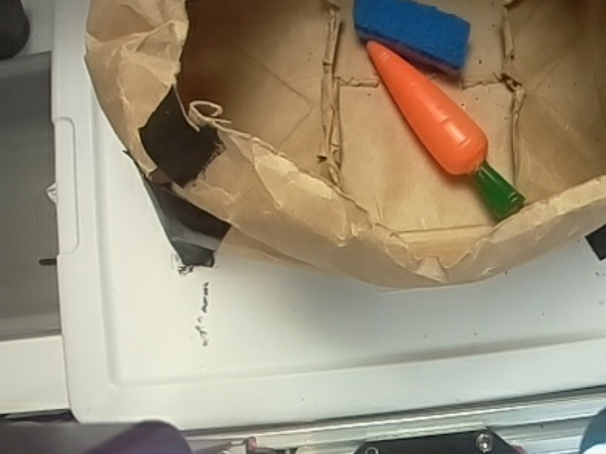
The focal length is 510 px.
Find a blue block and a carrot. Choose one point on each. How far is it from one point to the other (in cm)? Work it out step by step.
Blue block: pixel (411, 27), depth ≈ 28.0 cm
Carrot: pixel (430, 113), depth ≈ 27.7 cm
Difference across the image ≈ 5.1 cm
Depth difference = 28.0 − 27.7 = 0.3 cm
Total distance = √(difference across the image² + depth difference²) = √(5.1² + 0.3²) = 5.1 cm
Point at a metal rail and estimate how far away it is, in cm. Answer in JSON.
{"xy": [519, 422], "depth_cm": 27.5}
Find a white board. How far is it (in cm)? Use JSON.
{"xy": [411, 330], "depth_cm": 28.5}
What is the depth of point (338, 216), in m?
0.17
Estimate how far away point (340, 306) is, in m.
0.29
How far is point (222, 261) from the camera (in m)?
0.29
